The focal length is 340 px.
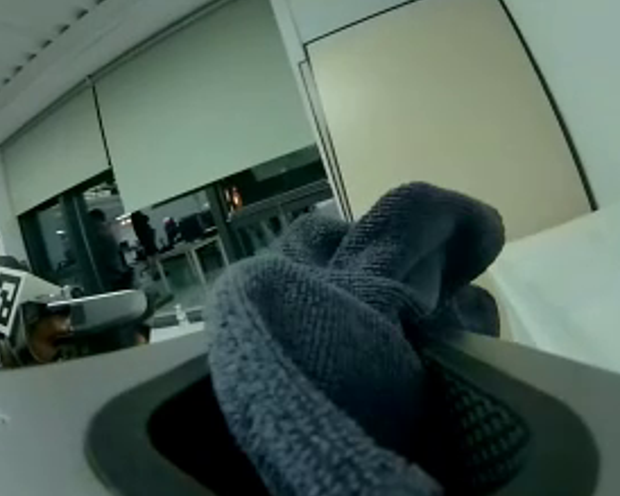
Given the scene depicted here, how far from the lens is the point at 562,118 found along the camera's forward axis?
3.443 feet

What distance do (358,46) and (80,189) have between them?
2999mm

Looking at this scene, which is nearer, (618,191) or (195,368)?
(195,368)

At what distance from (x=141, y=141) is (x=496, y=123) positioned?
8.275 ft

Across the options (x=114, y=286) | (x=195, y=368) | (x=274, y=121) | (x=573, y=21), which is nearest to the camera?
(x=195, y=368)

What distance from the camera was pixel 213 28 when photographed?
2079 mm

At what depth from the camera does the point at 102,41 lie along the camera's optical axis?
2174 mm

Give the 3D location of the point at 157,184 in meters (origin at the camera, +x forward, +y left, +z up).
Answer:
(2.562, 1.200, 0.450)

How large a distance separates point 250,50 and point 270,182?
3.053ft

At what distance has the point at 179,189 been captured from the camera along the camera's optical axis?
2.504 metres

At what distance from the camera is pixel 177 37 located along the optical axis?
7.176 feet

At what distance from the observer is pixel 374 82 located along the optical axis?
51.40 inches

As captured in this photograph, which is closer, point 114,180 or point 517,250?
point 517,250

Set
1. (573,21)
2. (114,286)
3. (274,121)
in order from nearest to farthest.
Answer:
(573,21)
(274,121)
(114,286)

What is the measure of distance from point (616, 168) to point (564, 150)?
0.868ft

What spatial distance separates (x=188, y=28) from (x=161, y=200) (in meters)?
1.334

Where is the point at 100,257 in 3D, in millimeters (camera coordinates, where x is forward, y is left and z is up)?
(3362, 2146, -178)

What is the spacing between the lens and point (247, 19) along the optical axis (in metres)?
1.987

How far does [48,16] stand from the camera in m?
1.923

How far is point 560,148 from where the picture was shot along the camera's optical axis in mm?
1063

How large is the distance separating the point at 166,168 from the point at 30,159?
194.9 centimetres

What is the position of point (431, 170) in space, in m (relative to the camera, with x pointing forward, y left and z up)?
(1.262, -0.476, 0.289)

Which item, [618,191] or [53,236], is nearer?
[618,191]
